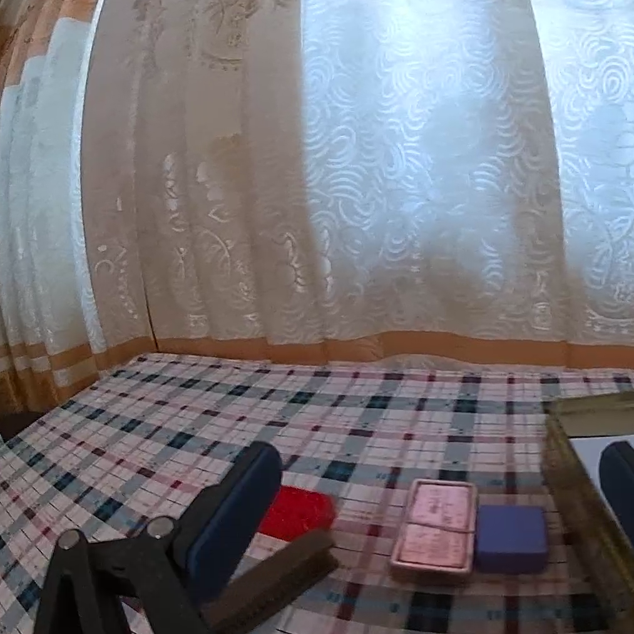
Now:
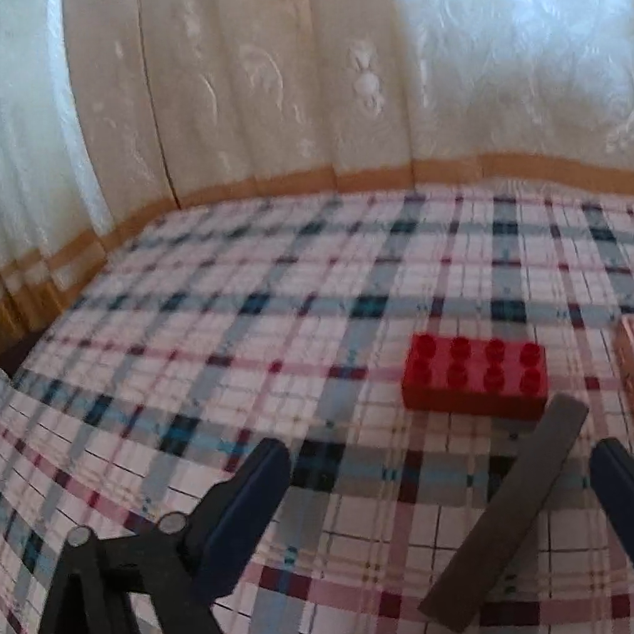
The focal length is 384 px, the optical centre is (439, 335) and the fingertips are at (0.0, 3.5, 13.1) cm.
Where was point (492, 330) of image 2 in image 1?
[316, 484]
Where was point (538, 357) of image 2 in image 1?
[335, 506]
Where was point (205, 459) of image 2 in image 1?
[117, 527]
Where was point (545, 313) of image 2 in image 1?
[367, 474]
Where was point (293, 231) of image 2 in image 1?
[226, 390]
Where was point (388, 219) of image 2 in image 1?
[294, 390]
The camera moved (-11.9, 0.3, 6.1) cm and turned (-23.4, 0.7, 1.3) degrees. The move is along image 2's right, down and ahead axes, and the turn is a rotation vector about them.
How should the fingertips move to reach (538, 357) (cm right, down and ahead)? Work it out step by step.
Match in image 1: (335, 506)
Lens distortion: too large to triangulate
Depth by eye ≈ 16.9 cm
Right of the camera = (x - centre x) × depth / focal length = (538 - 439) × 16.9 / 384 = 4.4 cm
Down from the camera = (y - centre y) × depth / focal length = (357 - 335) × 16.9 / 384 = 1.0 cm
From the fingertips = (right, down, depth) - fingertips = (4.4, 1.0, 16.9) - (0.0, 3.5, 13.1) = (4.4, -2.5, 3.8) cm
Would closing now pinch that exact spot? no
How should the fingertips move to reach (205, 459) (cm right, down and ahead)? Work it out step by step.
Match in image 1: (117, 527)
Lens distortion: too large to triangulate
Depth by eye ≈ 15.3 cm
Right of the camera ≈ -11.3 cm
Down from the camera ≈ 6.0 cm
From the fingertips = (right, down, depth) - fingertips = (-11.3, 6.0, 15.3) - (0.0, 3.5, 13.1) = (-11.3, 2.5, 2.2) cm
Would closing now pinch that exact spot? no
